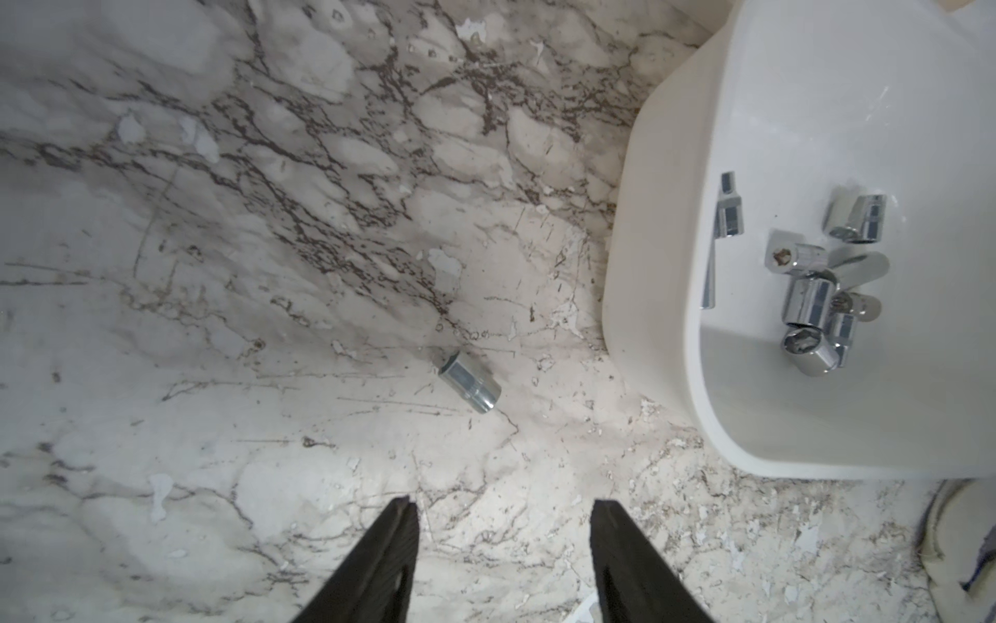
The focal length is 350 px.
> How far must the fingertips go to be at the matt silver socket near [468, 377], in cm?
5.4
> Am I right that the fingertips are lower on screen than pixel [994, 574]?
no
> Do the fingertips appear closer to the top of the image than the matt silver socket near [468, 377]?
no
